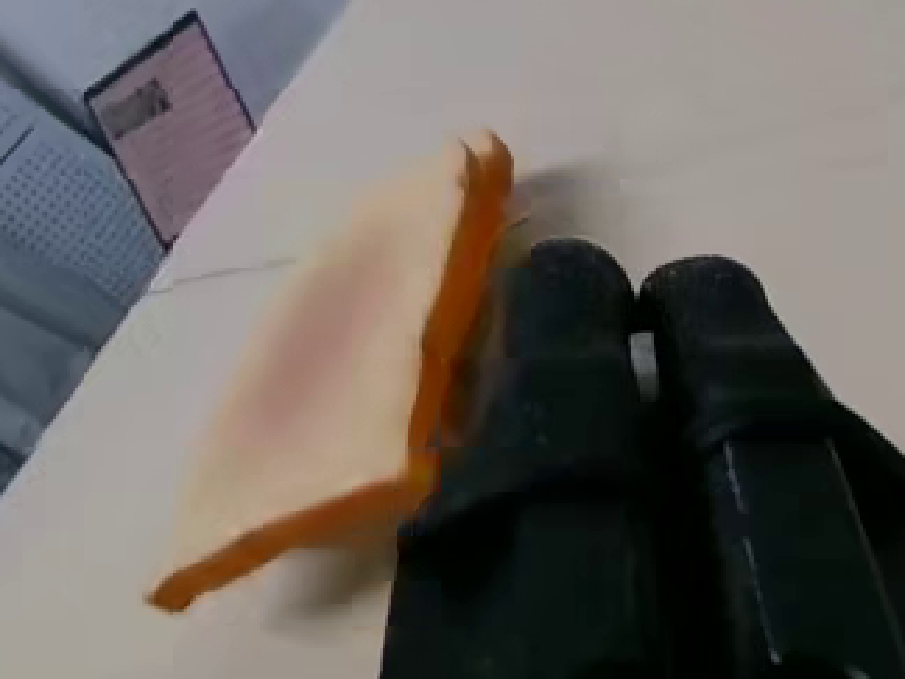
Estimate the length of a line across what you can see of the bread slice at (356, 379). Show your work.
True size ≈ 12.6 cm
Edges: (272, 558), (468, 144)
Apparent size = √((468 − 272)² + (558 − 144)²) = 458 px
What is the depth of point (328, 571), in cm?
31.2
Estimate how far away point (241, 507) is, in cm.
28.0
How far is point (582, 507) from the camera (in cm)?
6.3
